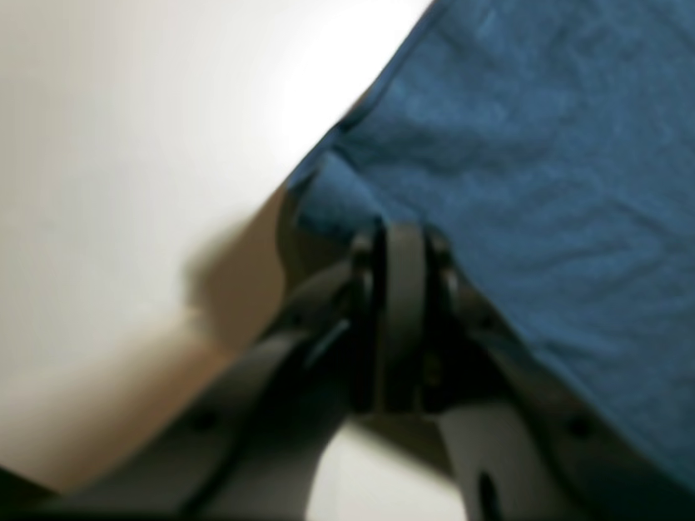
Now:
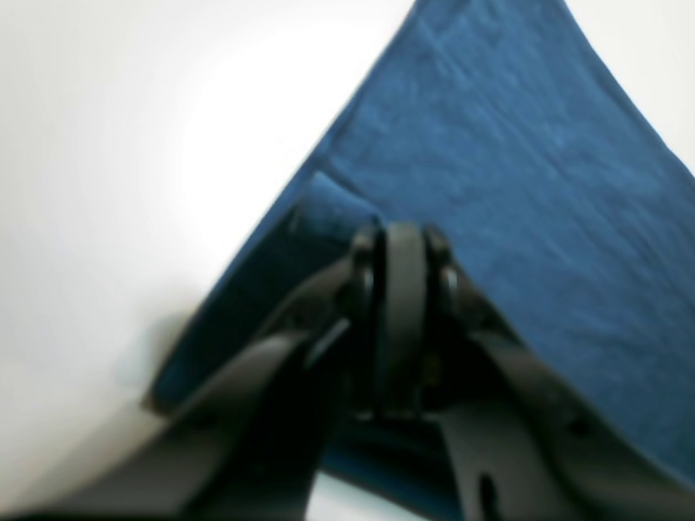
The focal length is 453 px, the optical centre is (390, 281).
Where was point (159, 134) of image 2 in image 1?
out of view
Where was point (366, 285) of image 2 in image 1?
on the gripper
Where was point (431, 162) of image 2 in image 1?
[654, 10]
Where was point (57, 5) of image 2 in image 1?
out of view
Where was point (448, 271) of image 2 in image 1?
on the gripper
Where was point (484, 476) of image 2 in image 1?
on the gripper
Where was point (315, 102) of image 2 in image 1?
out of view
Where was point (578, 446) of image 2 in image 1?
on the gripper
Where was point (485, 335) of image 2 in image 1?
on the gripper
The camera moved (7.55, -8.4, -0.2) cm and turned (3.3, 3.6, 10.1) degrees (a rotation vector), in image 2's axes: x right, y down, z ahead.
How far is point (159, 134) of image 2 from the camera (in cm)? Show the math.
In image 1: out of view, so can't triangulate
Estimated depth ≈ 19.6 cm
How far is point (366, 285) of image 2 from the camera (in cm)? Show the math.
In image 1: it moves with the camera, so can't triangulate
Estimated depth ≈ 10.1 cm
